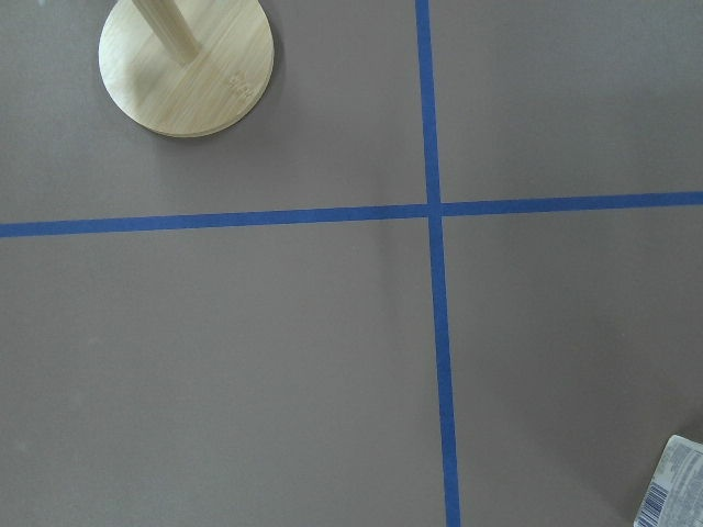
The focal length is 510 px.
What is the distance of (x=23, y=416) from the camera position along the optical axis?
1.260 feet

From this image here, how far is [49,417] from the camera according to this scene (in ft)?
1.260

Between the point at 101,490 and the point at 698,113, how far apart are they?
55.5 cm

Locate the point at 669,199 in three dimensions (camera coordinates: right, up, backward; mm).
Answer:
(254, 54, -408)

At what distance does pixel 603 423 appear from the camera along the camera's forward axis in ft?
1.268

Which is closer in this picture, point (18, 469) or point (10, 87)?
point (18, 469)

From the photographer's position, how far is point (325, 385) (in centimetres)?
38.9

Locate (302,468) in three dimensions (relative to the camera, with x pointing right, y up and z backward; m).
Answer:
(-0.037, -0.151, -0.381)

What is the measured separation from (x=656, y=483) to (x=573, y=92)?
1.004 ft

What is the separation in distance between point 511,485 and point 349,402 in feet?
0.443

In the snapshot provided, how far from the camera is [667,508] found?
346 millimetres

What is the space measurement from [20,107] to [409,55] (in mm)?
318

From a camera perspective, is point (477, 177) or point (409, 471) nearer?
point (409, 471)

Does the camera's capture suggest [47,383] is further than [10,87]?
No

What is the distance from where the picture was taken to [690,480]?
0.339 meters

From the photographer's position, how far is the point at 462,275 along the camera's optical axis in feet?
1.311

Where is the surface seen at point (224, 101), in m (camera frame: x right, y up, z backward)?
(-0.101, 0.131, -0.404)

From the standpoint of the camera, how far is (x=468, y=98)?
1.371ft

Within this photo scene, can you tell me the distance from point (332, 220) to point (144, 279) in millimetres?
153

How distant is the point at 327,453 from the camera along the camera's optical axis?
38.3cm

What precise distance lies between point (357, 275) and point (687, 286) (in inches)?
10.20
